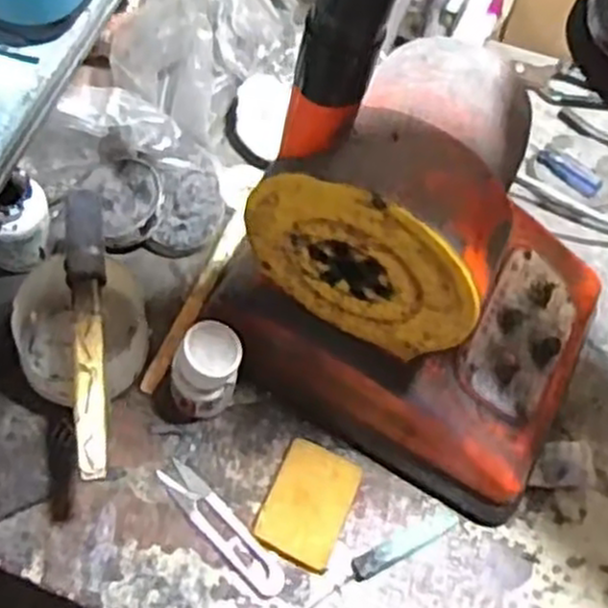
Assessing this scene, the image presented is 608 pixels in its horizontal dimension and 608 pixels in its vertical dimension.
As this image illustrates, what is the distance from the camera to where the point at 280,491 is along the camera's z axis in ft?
1.705

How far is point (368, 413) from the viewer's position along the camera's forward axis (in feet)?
1.660

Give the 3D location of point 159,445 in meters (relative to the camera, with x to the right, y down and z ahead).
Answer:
(-0.100, 0.093, 0.524)

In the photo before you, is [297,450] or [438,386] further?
[297,450]

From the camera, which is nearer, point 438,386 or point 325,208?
point 325,208

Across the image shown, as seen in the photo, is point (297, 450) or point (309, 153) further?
point (297, 450)

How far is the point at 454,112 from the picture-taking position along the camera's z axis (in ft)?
1.313

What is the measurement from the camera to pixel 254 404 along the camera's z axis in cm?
54.9

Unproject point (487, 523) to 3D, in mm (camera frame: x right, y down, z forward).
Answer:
(114, 139, 540)

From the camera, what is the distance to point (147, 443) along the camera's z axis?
0.523 m

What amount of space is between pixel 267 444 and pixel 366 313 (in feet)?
0.477

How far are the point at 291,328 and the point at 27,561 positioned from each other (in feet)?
0.721

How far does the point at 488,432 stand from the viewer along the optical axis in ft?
1.623

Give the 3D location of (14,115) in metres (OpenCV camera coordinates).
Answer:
(-0.157, -0.102, 0.388)

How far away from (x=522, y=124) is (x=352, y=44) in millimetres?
160

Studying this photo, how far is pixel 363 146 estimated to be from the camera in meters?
0.370

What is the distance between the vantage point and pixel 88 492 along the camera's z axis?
50.0 centimetres

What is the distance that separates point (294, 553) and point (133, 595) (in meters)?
0.102

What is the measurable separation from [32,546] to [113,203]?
244 mm

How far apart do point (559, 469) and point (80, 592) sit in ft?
1.046

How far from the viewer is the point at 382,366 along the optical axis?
0.474 metres

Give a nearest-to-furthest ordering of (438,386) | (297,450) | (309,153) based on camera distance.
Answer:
1. (309,153)
2. (438,386)
3. (297,450)

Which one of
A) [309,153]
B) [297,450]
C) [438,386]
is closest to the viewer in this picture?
[309,153]
